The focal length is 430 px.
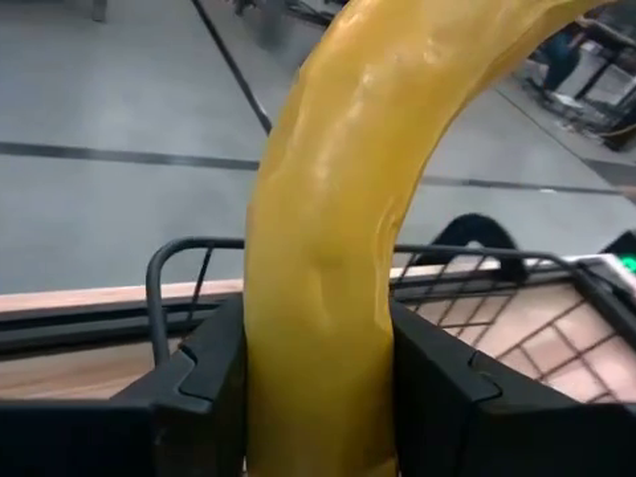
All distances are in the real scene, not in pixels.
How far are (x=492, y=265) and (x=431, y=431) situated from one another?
445 mm

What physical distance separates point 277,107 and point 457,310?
2.218 meters

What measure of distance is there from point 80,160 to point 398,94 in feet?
5.604

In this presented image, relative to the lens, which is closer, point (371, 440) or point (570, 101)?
point (371, 440)

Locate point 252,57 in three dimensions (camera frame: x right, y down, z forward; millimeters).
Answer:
(-441, -1204, 2833)

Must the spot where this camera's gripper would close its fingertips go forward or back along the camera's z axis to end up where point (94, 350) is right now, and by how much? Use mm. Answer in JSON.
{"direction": "forward", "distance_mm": 137}

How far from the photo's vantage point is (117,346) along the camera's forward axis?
25.5cm

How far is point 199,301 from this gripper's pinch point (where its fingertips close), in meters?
0.200

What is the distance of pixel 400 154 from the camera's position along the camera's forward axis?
0.079 m

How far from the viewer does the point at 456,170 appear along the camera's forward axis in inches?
108.02

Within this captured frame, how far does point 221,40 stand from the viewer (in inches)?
111.23

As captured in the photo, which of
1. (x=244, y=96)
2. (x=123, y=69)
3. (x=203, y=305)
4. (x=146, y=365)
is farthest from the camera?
(x=244, y=96)

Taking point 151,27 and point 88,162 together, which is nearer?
point 88,162

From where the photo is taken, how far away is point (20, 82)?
65.46 inches

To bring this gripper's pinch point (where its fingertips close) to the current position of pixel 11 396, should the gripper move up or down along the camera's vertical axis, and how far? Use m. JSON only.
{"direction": "down", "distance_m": 0.064}

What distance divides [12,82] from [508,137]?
3.501 metres

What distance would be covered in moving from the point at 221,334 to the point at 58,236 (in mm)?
1402

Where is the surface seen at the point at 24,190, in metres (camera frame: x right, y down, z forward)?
(-0.957, -0.158, 1.314)

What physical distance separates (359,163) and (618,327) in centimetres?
58.1

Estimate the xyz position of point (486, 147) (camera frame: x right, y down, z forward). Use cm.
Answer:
(124.3, -67.2, 329.4)

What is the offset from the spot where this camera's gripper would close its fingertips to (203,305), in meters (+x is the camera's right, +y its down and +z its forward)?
(-0.080, 0.026, 0.182)

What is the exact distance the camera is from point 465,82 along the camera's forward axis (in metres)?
0.082

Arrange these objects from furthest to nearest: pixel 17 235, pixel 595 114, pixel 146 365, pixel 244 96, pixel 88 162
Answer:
pixel 595 114
pixel 244 96
pixel 88 162
pixel 17 235
pixel 146 365

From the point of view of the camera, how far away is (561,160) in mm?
3840

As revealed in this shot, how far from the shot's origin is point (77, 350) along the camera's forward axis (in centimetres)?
24.2

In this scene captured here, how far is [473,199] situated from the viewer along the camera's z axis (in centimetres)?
253.4
